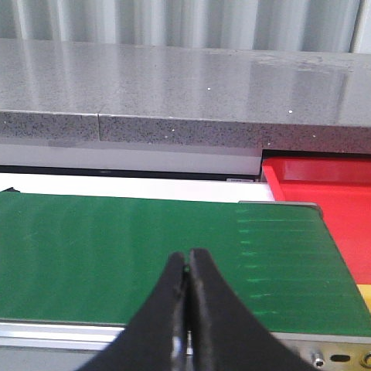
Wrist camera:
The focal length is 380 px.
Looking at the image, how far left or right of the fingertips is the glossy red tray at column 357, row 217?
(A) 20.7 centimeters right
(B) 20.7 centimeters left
(A)

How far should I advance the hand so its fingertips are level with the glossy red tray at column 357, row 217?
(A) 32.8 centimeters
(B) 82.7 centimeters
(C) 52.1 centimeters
(A)

